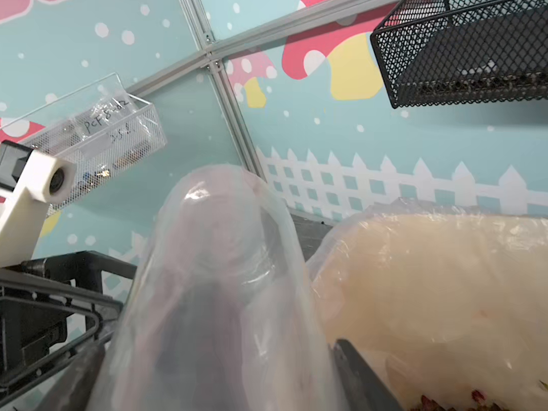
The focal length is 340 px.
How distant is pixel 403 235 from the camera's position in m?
0.330

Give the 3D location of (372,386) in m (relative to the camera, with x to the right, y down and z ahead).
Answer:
(0.022, 0.040, 0.090)

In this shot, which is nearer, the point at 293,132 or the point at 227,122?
the point at 293,132

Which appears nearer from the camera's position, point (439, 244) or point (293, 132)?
point (439, 244)

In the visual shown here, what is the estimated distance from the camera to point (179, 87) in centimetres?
77.6

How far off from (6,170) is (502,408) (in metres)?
0.497

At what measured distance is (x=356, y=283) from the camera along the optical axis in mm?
319

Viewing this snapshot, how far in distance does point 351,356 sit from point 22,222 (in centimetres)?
23.8

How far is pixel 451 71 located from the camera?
1.092ft

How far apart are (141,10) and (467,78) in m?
0.653

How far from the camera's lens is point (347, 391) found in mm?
94

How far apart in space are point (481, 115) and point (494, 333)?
30.0 centimetres

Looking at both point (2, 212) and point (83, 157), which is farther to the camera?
point (83, 157)

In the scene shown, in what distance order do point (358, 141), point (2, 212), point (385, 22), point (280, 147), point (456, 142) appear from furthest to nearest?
1. point (280, 147)
2. point (358, 141)
3. point (456, 142)
4. point (385, 22)
5. point (2, 212)

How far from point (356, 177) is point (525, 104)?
304 mm

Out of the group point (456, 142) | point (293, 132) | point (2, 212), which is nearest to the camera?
point (2, 212)

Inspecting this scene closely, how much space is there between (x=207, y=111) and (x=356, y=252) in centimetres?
63.4

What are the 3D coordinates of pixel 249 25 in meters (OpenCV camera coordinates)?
(-0.055, -0.357, 0.693)

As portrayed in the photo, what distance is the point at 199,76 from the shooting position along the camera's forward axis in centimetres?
80.5

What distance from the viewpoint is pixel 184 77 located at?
78.1 centimetres

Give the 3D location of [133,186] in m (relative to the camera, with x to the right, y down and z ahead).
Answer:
(-0.328, -0.043, 0.743)

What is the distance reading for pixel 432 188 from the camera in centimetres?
63.8

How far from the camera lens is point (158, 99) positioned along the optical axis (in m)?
0.746
